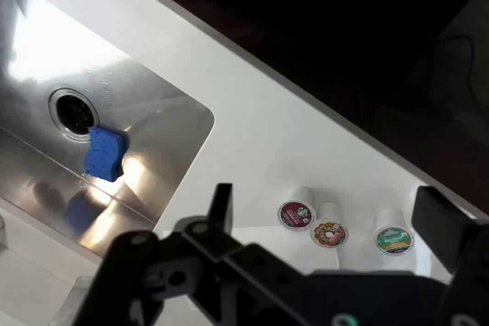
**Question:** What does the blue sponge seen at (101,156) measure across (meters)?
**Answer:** 0.078 m

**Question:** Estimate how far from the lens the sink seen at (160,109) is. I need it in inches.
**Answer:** 25.8 in

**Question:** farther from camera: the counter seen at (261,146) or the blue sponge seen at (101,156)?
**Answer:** the blue sponge

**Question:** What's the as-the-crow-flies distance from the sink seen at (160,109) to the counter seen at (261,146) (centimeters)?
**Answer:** 29.4 cm

